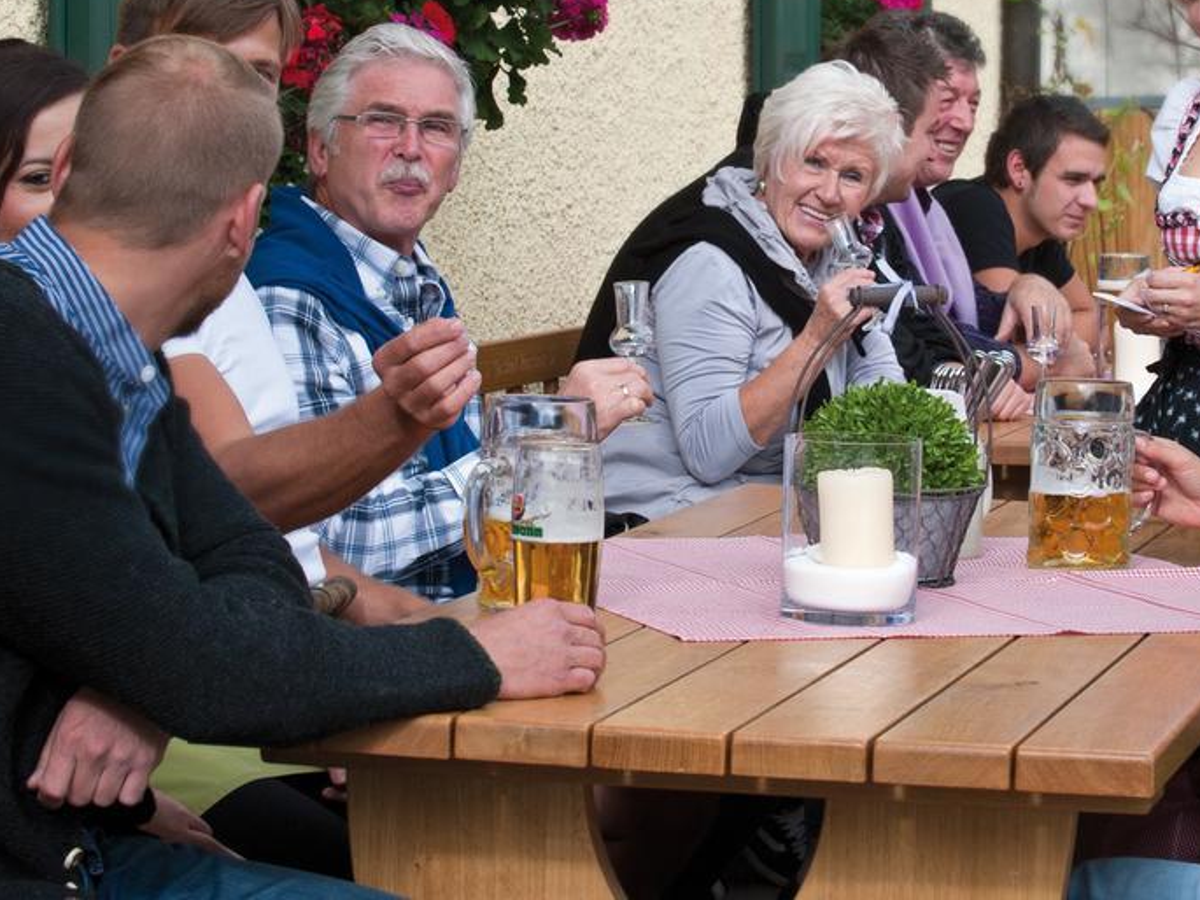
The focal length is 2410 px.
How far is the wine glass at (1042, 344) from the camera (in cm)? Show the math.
Edge pixels: (1033, 305), (1039, 384)
Real size ≈ 15.6 cm
Size in the image = √((1039 - 1033)² + (384 - 305)²) = 79 px
Depth = focal length × real size / size in the image = 2410 × 15.6 / 79 = 475.9 cm
